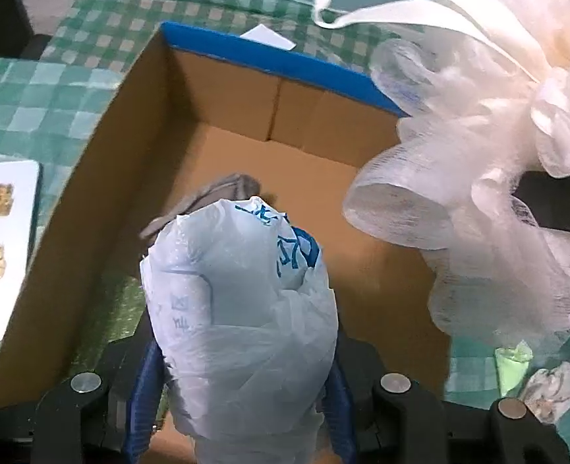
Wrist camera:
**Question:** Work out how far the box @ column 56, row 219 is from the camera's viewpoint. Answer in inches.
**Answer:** About 7.6 in

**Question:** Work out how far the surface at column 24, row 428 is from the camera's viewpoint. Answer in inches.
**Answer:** About 2.4 in

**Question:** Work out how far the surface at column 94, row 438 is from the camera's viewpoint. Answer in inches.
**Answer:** About 2.5 in

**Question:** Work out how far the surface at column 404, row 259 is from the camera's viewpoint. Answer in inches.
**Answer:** About 13.3 in

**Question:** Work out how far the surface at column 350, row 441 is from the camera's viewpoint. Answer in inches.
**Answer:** About 2.8 in

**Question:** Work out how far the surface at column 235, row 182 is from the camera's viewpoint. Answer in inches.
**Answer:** About 10.5 in

